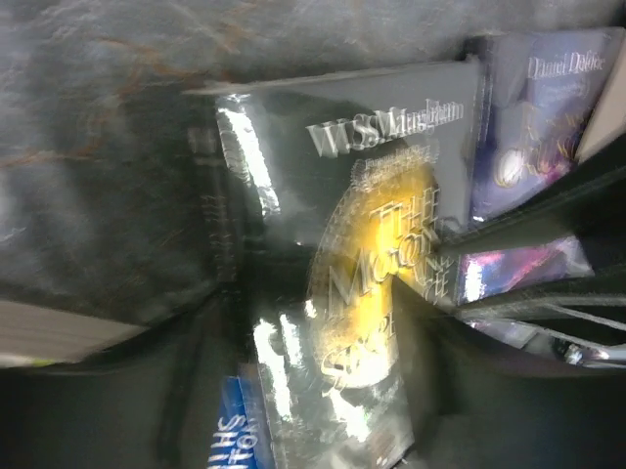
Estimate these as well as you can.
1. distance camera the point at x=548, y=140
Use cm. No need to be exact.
Looks like 23cm.
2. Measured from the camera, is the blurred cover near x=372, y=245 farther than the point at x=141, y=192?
yes
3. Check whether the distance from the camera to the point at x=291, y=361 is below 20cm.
yes
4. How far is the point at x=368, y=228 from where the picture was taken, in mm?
Estimated at 148mm.
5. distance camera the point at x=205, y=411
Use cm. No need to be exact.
The point at x=205, y=411 sits about 9cm away.
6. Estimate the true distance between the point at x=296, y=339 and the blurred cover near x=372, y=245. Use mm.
Best guess: 47mm.
